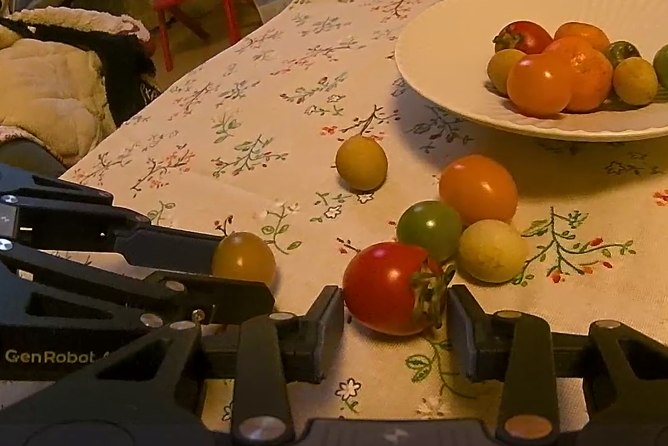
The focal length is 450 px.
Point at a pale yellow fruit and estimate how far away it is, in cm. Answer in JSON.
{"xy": [492, 250], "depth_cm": 16.6}
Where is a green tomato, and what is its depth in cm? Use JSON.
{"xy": [430, 229], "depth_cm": 17.8}
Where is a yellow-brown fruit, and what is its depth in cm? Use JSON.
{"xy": [362, 162], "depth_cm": 22.7}
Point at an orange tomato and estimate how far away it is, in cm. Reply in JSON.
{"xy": [478, 189], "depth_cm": 18.5}
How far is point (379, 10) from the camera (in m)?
0.43
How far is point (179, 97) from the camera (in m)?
0.39
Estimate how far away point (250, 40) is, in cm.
46.4
